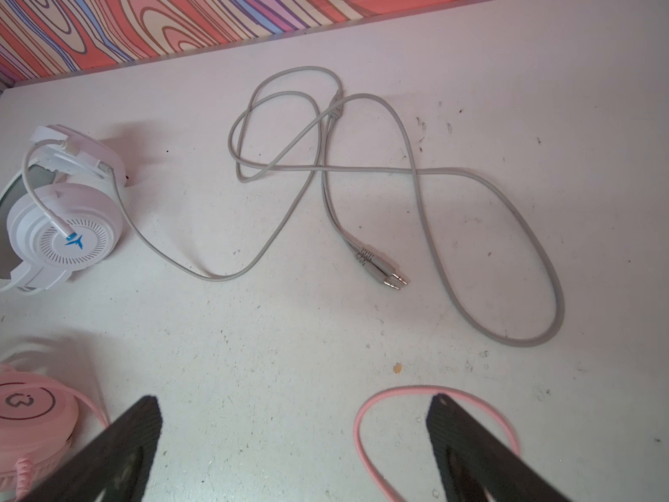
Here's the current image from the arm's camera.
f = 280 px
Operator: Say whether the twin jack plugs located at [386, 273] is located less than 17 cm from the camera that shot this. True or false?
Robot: False.
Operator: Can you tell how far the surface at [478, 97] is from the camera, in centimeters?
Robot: 30 cm or so.
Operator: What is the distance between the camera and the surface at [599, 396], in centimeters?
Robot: Its depth is about 21 cm.
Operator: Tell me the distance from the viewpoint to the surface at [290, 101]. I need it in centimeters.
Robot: Roughly 35 cm.
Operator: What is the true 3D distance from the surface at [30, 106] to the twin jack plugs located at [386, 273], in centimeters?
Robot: roughly 71 cm
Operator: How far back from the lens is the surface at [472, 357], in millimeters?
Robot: I'd say 231 mm.
